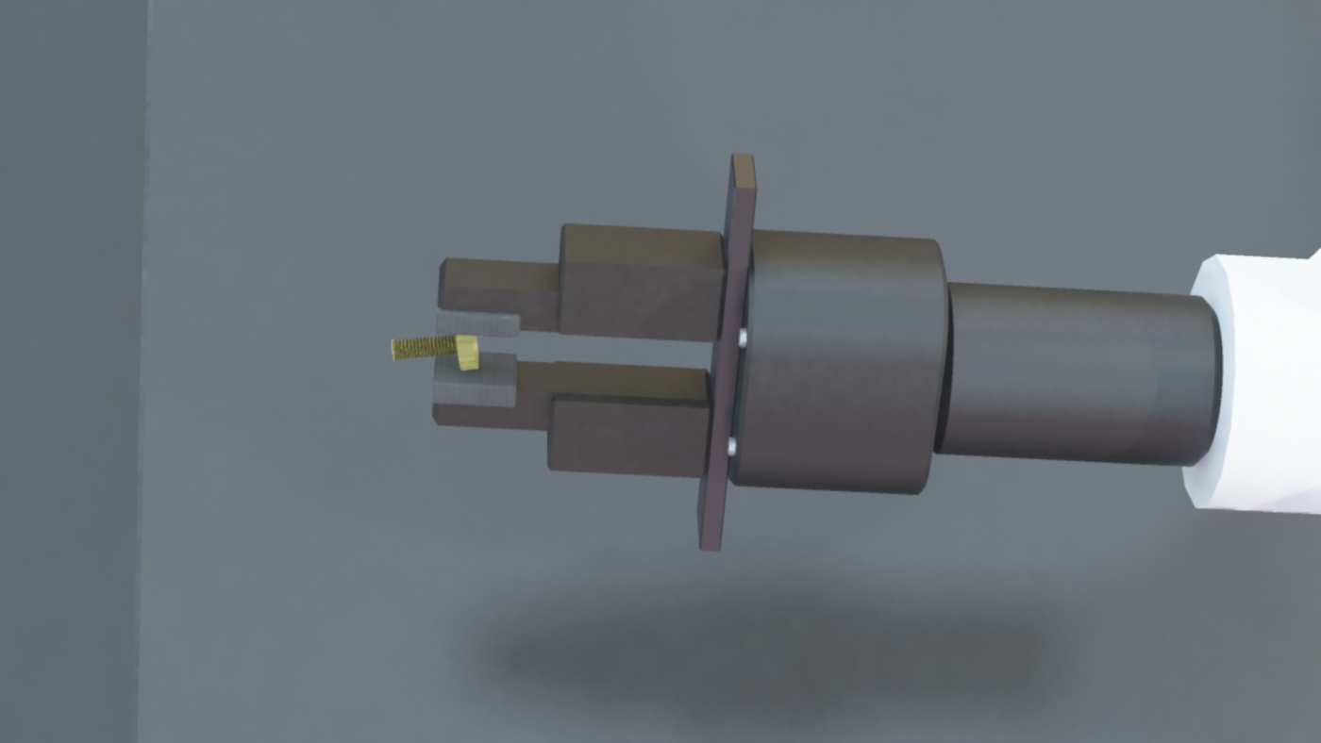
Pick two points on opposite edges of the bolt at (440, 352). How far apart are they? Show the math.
Physical span ≈ 2.4 cm
Edges: (392, 352), (477, 352)
Span in pixels = 477 − 392 = 85 px
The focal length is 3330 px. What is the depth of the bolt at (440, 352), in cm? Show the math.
Distance = focal length × physical span / span in pixels = 3330 × 2.4 / 85 = 94.0 cm
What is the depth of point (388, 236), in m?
1.097
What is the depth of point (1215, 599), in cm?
106.0
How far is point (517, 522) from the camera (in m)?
1.065
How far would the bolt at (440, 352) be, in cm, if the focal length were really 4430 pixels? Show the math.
Distance = focal length × physical span / span in pixels = 4430 × 2.4 / 85 = 125.1 cm
